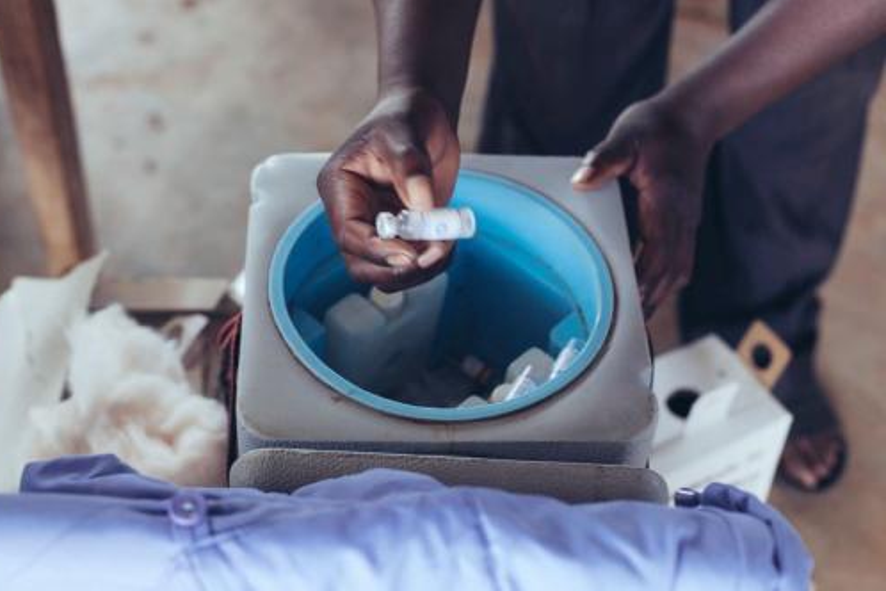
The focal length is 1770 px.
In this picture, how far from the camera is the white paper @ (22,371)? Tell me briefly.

Roughly 1.30 m from the viewpoint.

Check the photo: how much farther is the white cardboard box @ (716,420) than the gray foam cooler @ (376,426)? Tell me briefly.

The white cardboard box @ (716,420) is farther by 0.33 m.

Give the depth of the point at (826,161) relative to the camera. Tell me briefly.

It's 1.42 m away.

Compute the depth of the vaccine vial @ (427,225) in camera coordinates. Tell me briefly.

Approximately 1.02 m.

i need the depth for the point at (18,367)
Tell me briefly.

It's 1.31 m away.

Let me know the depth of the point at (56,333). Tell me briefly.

Looks like 1.32 m.

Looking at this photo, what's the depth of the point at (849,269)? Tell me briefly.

Roughly 1.72 m.

